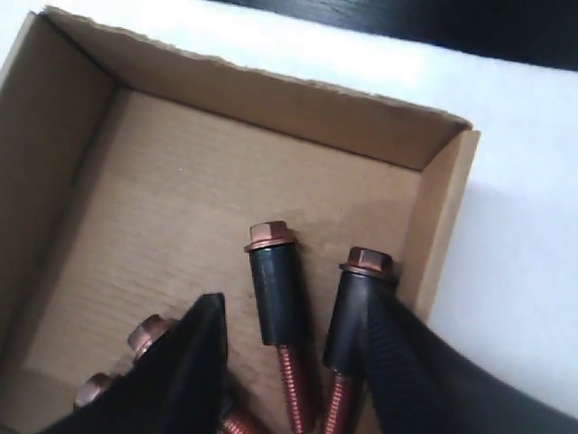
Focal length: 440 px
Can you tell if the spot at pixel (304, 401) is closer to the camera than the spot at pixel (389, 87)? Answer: Yes.
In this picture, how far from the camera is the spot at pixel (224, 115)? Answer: 0.182 m, roughly.
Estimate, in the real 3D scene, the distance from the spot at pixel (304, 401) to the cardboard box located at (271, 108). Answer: It's about 0.103 m.
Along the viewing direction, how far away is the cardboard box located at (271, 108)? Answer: It's 0.159 m away.
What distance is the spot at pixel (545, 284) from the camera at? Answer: About 0.173 m from the camera.
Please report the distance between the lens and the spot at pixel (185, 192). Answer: 0.177 m from the camera.
